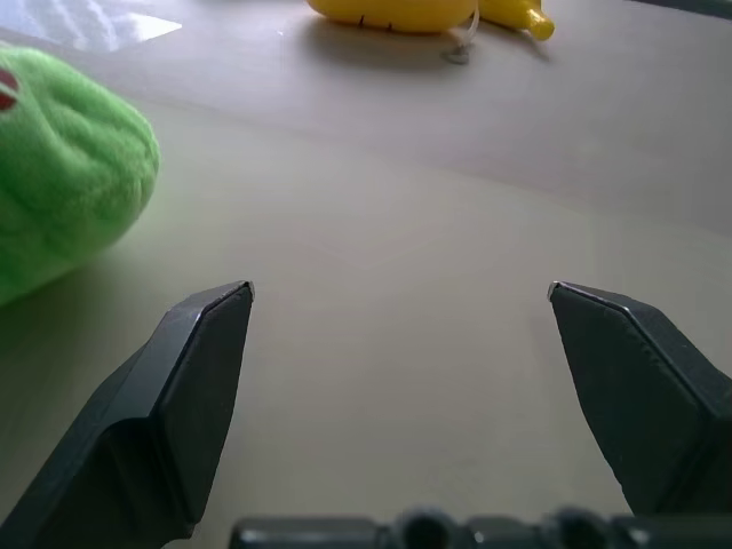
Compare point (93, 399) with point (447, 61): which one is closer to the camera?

point (93, 399)

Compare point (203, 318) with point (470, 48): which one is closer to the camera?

point (203, 318)

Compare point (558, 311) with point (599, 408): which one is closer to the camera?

point (599, 408)

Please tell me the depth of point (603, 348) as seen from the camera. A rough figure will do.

~0.08 meters

